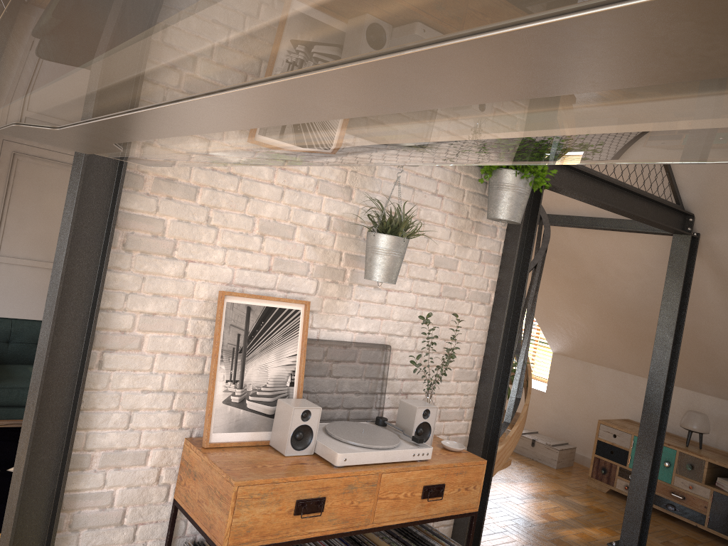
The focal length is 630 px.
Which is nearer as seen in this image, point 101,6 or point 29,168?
point 101,6

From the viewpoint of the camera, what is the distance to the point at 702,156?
0.87ft

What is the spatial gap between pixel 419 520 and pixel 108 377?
1373 mm

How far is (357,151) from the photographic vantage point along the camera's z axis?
0.41 m

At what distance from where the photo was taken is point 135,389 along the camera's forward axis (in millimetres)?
2295

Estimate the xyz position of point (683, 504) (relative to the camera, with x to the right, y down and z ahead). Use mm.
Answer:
(2722, 2199, 5366)

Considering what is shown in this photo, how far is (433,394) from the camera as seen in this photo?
3.24 metres

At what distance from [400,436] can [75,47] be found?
267cm

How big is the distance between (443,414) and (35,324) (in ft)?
11.7

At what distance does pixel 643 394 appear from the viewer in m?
6.38

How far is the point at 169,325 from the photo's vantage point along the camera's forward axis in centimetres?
235

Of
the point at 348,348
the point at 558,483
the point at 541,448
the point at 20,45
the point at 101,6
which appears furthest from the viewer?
the point at 541,448

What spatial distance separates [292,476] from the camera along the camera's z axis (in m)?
2.20

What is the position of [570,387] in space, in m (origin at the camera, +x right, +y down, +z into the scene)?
(2.30, 1.58, 7.02)

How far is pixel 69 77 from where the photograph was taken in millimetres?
342

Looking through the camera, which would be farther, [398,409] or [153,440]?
[398,409]

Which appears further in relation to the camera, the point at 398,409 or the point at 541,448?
the point at 541,448

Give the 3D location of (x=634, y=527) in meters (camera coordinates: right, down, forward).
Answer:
(1.96, 2.04, 4.55)

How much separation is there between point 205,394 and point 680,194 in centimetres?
367

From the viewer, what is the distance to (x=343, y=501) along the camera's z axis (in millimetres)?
2346

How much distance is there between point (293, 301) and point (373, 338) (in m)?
0.53

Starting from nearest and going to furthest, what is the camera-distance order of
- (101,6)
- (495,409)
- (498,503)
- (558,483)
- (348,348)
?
1. (101,6)
2. (348,348)
3. (495,409)
4. (498,503)
5. (558,483)

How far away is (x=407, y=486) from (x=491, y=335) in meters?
1.13
